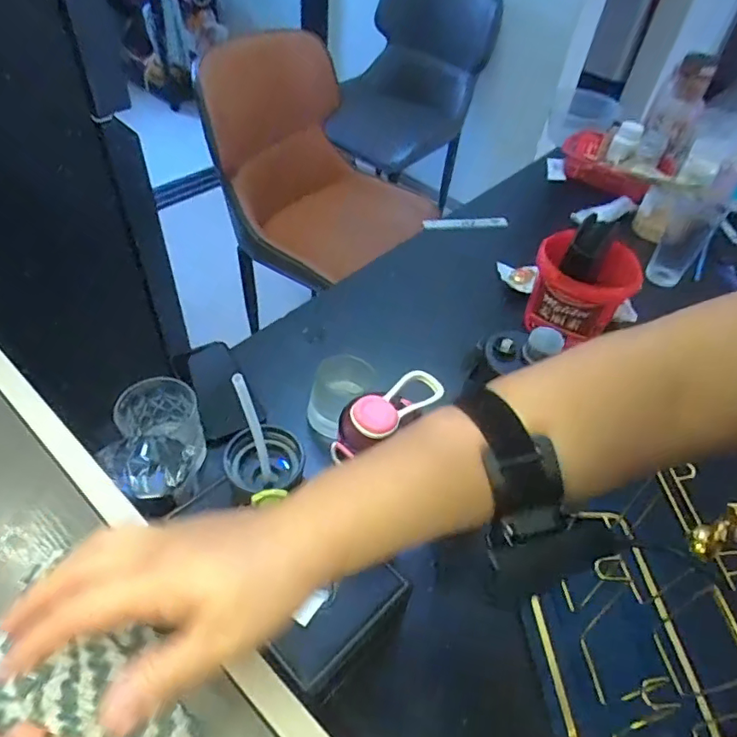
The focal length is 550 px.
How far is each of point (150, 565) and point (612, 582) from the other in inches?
16.74

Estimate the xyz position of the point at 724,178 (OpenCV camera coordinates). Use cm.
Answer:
(65.0, -34.6, 100.8)

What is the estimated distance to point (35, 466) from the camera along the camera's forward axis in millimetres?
383

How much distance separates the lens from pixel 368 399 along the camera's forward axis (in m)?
0.449

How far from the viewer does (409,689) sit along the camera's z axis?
0.519 metres

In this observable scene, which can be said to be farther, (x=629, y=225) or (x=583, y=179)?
(x=583, y=179)

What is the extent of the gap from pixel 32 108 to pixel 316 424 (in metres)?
0.852

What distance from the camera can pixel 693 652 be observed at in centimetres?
48.7

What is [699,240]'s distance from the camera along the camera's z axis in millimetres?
942

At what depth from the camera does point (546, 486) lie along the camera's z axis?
28.1cm

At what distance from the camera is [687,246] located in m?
0.946

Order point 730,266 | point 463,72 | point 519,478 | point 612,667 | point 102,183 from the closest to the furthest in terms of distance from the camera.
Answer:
1. point 519,478
2. point 612,667
3. point 730,266
4. point 102,183
5. point 463,72

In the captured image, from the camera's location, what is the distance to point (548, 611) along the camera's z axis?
1.712ft

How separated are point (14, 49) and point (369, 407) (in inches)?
38.26

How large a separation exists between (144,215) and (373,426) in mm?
949

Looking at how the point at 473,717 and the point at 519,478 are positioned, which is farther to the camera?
the point at 473,717

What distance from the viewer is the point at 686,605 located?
1.617 ft

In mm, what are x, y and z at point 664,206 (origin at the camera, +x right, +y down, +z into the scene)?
(515, -283, 963)

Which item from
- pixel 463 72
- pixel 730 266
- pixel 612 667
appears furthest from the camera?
pixel 463 72

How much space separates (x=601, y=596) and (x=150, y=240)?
1.100 m

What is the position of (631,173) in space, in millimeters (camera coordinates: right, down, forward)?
(520, -385, 1092)

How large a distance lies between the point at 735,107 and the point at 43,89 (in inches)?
52.79

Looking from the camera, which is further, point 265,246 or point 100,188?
point 265,246
